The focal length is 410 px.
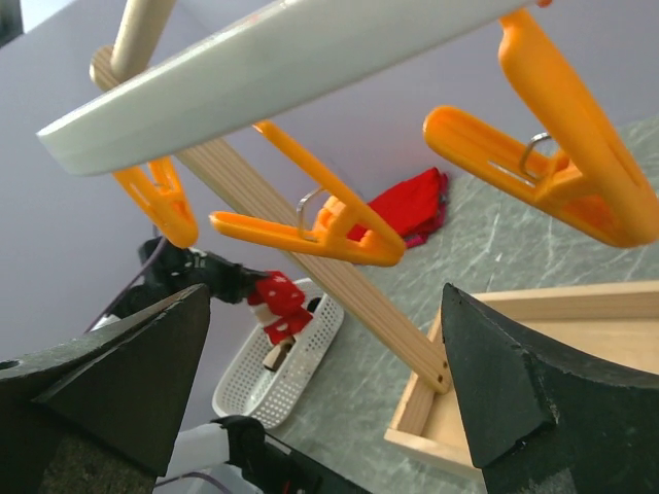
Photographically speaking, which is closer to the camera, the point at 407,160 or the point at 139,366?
the point at 139,366

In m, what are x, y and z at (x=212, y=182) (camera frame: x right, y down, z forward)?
(-0.130, -0.065, 0.423)

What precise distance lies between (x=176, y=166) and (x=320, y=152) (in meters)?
0.422

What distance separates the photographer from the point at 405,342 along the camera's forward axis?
0.540 metres

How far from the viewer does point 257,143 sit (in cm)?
109.2

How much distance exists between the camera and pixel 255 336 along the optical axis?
3.287 feet

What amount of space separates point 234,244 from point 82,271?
330 millimetres

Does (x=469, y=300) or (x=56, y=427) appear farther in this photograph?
(x=469, y=300)

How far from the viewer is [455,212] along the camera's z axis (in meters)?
0.897

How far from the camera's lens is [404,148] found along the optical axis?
1.037 metres

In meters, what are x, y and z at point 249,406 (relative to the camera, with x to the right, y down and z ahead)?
(-0.203, 0.374, 0.933)

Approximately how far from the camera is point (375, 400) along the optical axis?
0.673m

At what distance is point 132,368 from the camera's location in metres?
0.095

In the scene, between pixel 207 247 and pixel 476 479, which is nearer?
pixel 476 479

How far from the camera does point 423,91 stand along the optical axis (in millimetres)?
879

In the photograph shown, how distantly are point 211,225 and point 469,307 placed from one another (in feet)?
3.061

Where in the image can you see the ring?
(268, 67)

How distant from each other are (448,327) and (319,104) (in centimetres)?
101.9
